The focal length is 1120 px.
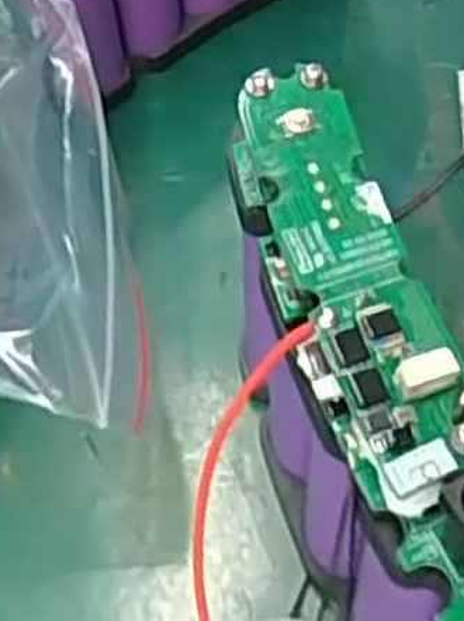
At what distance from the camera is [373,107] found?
307 millimetres

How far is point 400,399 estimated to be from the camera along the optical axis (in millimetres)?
167

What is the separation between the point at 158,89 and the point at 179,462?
0.11m

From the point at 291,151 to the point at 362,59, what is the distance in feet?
0.45

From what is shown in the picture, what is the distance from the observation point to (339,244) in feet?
0.59

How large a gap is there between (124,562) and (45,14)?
0.12 meters

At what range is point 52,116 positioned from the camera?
0.26 metres

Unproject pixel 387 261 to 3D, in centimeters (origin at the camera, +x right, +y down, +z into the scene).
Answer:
(2.5, -0.8, 17.9)

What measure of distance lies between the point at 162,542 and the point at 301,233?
94mm

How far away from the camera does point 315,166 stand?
0.19 metres

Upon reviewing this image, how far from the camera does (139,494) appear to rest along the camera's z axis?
256mm

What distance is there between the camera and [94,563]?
24.9 centimetres

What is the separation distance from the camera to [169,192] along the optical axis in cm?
29.6

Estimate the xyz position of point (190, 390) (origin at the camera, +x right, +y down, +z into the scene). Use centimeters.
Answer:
(-0.9, 1.8, 26.7)

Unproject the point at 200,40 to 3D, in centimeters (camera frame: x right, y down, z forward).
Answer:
(-0.9, -7.8, 31.9)

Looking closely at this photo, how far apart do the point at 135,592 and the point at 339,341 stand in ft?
0.32

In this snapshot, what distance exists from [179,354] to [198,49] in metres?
0.10

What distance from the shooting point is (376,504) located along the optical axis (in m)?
0.17
